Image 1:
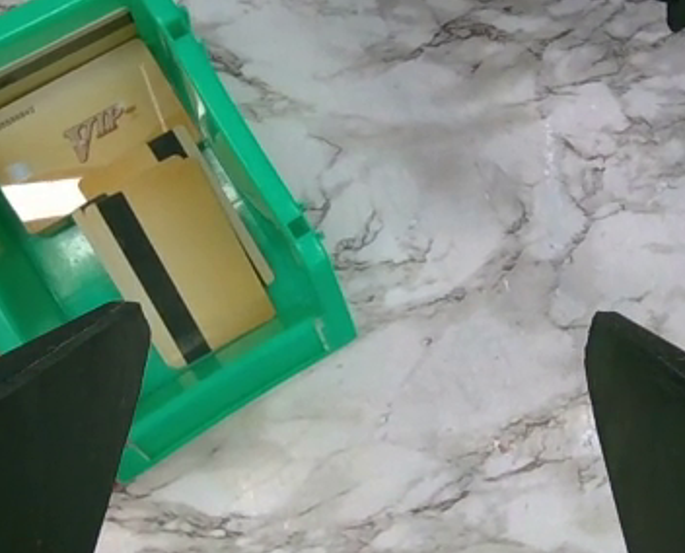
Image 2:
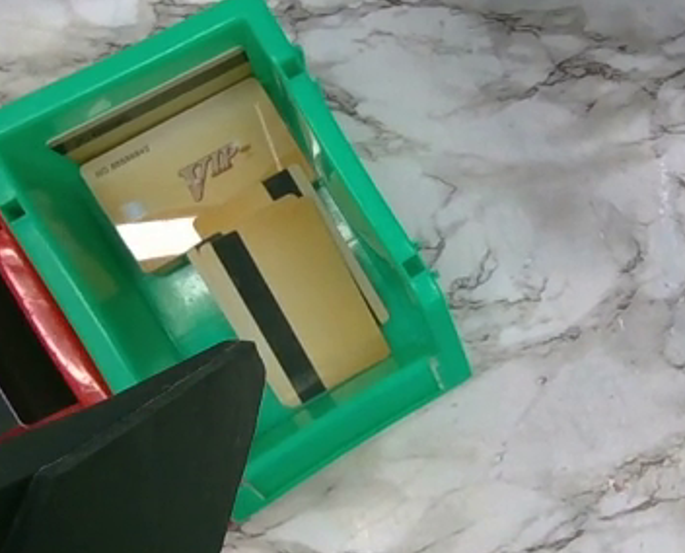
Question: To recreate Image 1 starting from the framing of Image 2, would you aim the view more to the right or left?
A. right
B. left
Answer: A

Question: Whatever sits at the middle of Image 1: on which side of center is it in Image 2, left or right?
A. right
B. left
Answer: A

